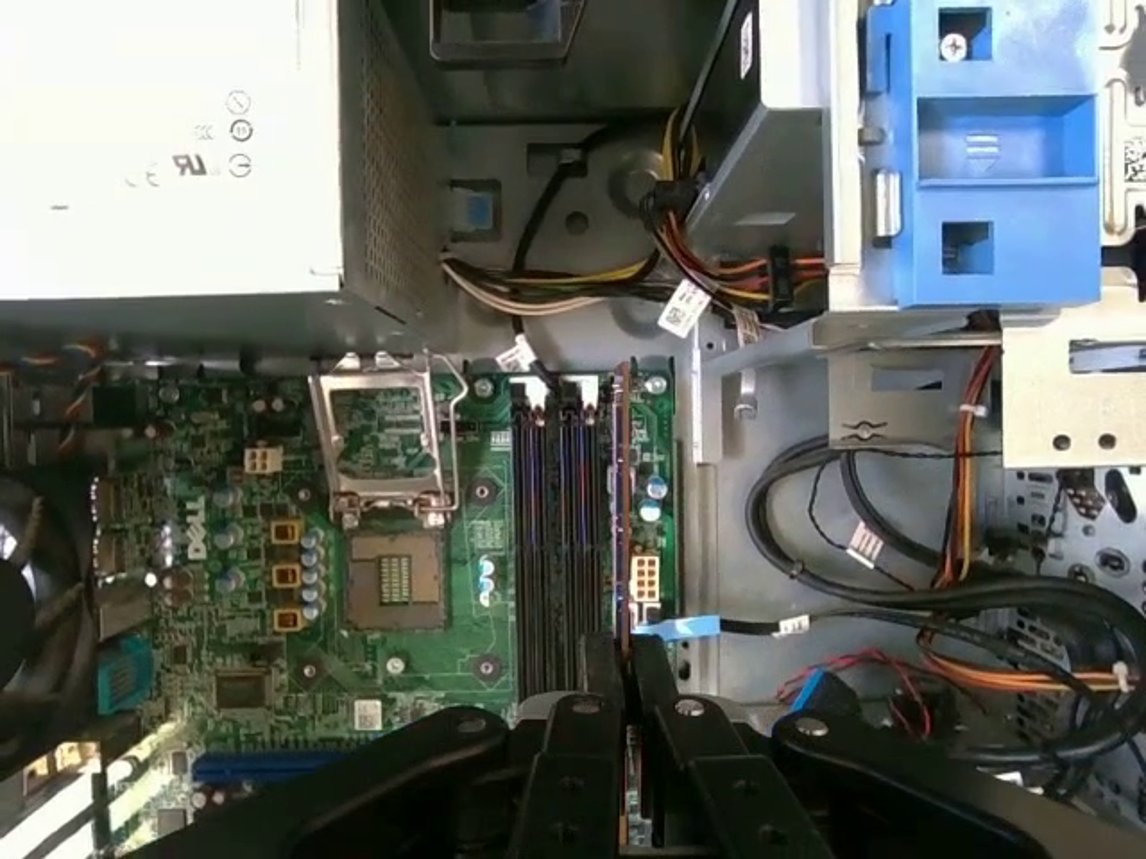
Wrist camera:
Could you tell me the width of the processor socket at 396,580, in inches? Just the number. 1.6
